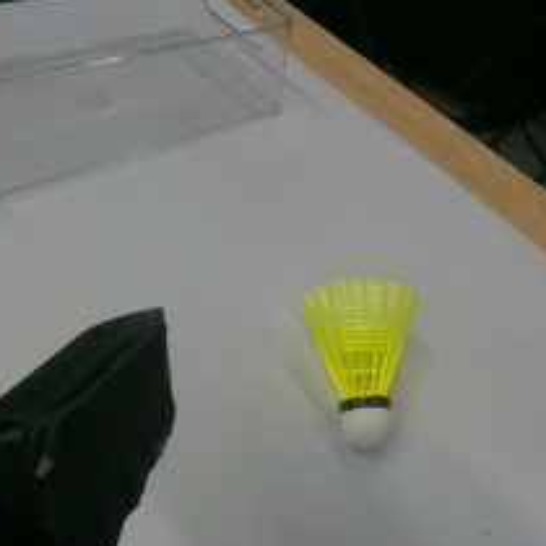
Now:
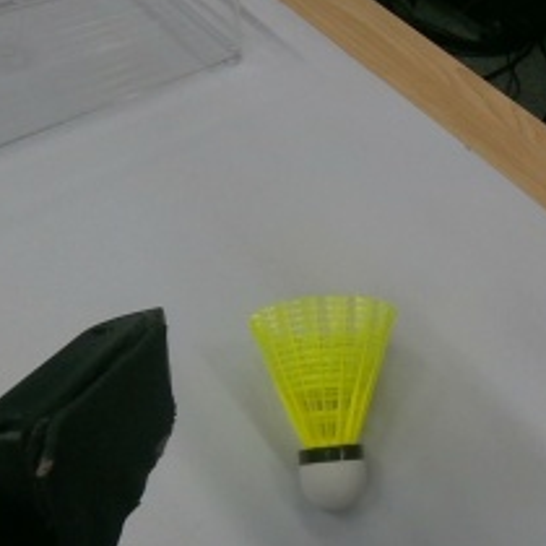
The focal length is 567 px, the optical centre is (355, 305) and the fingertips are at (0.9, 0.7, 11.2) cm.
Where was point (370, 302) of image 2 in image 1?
[400, 287]
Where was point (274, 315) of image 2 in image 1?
[325, 293]
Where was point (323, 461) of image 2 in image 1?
[361, 407]
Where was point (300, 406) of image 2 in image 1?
[342, 366]
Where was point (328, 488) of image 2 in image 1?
[365, 428]
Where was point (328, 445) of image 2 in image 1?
[365, 396]
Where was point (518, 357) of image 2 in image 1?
[514, 352]
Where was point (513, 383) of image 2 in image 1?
[510, 371]
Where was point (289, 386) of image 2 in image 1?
[335, 349]
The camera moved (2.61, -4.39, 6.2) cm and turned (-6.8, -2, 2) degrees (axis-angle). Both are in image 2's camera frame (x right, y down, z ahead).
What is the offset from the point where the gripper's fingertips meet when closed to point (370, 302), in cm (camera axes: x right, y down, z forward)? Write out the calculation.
Match in image 1: (400, 287)
Lens distortion: small
With the camera's turn undone = (400, 287) rotated by (6.8, 2, -2) degrees = (419, 217)
Disparity in y = 217 - 302 = -85 px
Pixels from centre = 217 - 305 = -88 px
Depth = (focal length * move down - pixels from centre * move ahead) / disparity = (567 * (-4.39) - (-88) * 6.2) / (-85) = (-2489.13 - (-545.6)) / (-85) = -1943.53 / (-85) = 22.9 cm
Right of the camera = (x - centre x) * depth / focal length = (370 - 355) * 22.9 / 567 = 0.6 cm
Down from the camera = (y - centre y) * depth / focal length = (302 - 305) * 22.9 / 567 = -0.1 cm
Offset = (right, down, depth) - fingertips = (0.6, -0.1, 22.9) - (0.9, 0.7, 11.2) = (-0.3, -0.8, 11.7) cm
Between the fingers? no
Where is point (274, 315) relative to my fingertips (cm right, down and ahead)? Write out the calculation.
Match in image 1: (325, 293)
Lens distortion: small
With the camera's turn undone = (325, 293) rotated by (6.8, 2, -2) degrees = (343, 226)
Disparity in y = 226 - 315 = -89 px
Pixels from centre = 226 - 305 = -79 px
Depth = (focal length * move down - pixels from centre * move ahead) / disparity = (567 * (-4.39) - (-79) * 6.2) / (-89) = (-2489.13 - (-489.8)) / (-89) = -1999.33 / (-89) = 22.5 cm
Right of the camera = (x - centre x) * depth / focal length = (274 - 355) * 22.5 / 567 = -3.2 cm
Down from the camera = (y - centre y) * depth / focal length = (315 - 305) * 22.5 / 567 = 0.4 cm
Offset = (right, down, depth) - fingertips = (-3.2, 0.4, 22.5) - (0.9, 0.7, 11.2) = (-4.1, -0.3, 11.3) cm
Between the fingers? no
